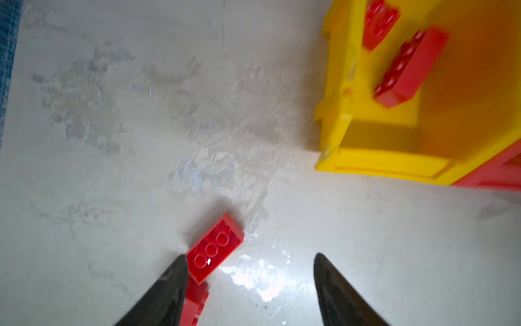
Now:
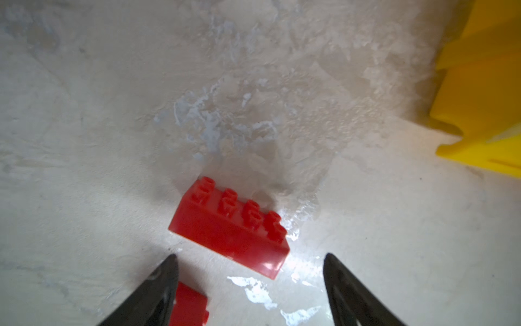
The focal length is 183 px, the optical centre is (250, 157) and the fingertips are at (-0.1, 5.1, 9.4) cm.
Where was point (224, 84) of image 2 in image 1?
[200, 152]
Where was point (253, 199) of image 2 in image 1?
[226, 213]
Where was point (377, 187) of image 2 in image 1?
[301, 194]
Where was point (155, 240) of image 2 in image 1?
[173, 247]
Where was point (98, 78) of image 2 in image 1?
[138, 161]
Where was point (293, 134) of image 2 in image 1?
[242, 171]
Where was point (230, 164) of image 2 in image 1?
[209, 195]
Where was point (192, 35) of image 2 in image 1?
[181, 131]
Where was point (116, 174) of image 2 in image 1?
[149, 211]
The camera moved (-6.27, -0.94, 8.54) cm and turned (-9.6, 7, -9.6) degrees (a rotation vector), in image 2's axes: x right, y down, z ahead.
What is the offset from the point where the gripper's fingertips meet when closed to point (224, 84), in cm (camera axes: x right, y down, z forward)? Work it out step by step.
In image 1: (200, 152)
Lens distortion: small
With the camera's turn undone = (200, 152) rotated by (9.6, -7, 9.6) degrees = (178, 109)
Shift in x = 178 - 224 = -46 px
Pixels from centre = 178 - 250 = -72 px
Depth = (focal length * move right - pixels from centre * move ahead) / shift = (183 * (-6.27) - (-72) * 8.54) / (-46) = (-1147.41 - (-614.88)) / (-46) = -532.53 / (-46) = 11.6 cm
Right of the camera ~ -1.7 cm
Down from the camera ~ -4.3 cm
Offset = (right, down, depth) - fingertips = (-1.7, -4.3, 11.6) - (-0.1, 5.1, 9.4) = (-1.6, -9.4, 2.2) cm
Between the fingers? no
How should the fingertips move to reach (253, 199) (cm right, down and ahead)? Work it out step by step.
In image 1: (226, 213)
Lens distortion: small
With the camera's turn undone = (226, 213) rotated by (9.6, -7, 9.6) degrees = (198, 175)
Shift in x = 198 - 253 = -55 px
Pixels from centre = 198 - 250 = -52 px
Depth = (focal length * move right - pixels from centre * move ahead) / shift = (183 * (-6.27) - (-52) * 8.54) / (-55) = (-1147.41 - (-444.08)) / (-55) = -703.33 / (-55) = 12.8 cm
Right of the camera = (x - centre x) * depth / focal length = (253 - 250) * 12.8 / 183 = 0.2 cm
Down from the camera = (y - centre y) * depth / focal length = (199 - 157) * 12.8 / 183 = 2.9 cm
Offset = (right, down, depth) - fingertips = (0.2, 2.9, 12.8) - (-0.1, 5.1, 9.4) = (0.3, -2.2, 3.4) cm
Between the fingers? no
